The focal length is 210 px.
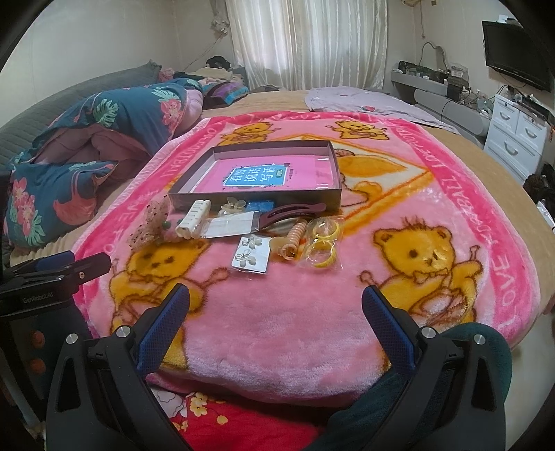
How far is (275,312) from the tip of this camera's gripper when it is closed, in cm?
10.0

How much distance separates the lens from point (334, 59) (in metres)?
2.027

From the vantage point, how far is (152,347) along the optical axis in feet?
0.216

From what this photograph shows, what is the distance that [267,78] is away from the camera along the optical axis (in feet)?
7.613

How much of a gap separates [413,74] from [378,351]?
10.505ft

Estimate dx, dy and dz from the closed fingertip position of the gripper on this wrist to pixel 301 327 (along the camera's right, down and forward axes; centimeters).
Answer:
(2.6, 6.6, 7.2)

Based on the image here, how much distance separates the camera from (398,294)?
20.7 cm

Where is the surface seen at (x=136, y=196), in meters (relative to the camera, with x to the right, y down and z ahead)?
(-0.355, -0.080, 0.459)

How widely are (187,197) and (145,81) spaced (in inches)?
77.30

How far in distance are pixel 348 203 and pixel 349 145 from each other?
26.6cm

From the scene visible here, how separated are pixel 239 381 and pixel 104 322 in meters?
0.225

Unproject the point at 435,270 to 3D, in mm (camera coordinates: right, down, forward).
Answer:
(214, 56, 220)

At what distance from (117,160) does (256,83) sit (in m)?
2.519

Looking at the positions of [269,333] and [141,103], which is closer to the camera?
[269,333]

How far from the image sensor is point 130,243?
0.287 metres

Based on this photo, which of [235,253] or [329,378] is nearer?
[329,378]

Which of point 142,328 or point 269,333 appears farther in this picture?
point 269,333

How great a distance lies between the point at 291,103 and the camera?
1.050 m

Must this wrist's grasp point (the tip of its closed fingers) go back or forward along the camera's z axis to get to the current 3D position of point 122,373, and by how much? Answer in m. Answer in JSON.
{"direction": "back", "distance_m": 0.086}

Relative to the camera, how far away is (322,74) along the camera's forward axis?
2.192 metres

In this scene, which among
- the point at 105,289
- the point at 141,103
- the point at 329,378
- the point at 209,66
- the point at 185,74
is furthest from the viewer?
the point at 209,66

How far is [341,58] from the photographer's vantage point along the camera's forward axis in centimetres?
200.2

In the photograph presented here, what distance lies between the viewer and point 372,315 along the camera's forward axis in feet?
0.313

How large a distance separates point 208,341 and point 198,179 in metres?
0.361

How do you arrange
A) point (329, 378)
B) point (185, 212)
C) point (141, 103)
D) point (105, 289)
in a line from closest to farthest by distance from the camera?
point (329, 378)
point (105, 289)
point (185, 212)
point (141, 103)

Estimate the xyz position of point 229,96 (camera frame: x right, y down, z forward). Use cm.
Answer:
(-31.7, -91.1, 124.7)

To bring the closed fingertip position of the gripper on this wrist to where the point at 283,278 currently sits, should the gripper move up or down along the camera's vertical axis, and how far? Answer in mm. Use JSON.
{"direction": "down", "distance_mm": 21}
